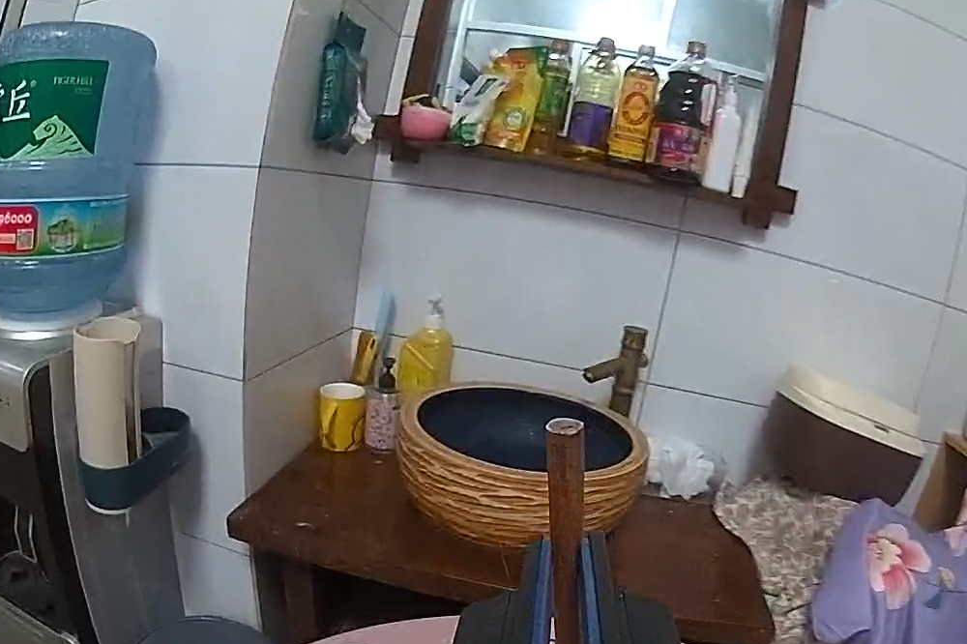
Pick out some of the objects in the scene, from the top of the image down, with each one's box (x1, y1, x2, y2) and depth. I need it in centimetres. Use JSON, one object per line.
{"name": "yellow soap bottle", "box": [396, 294, 454, 395], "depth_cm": 105.4}
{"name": "bronze faucet", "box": [582, 326, 648, 417], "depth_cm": 102.7}
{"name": "yellow cup", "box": [318, 382, 366, 452], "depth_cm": 97.8}
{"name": "woven vessel sink", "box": [397, 384, 647, 547], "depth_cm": 99.2}

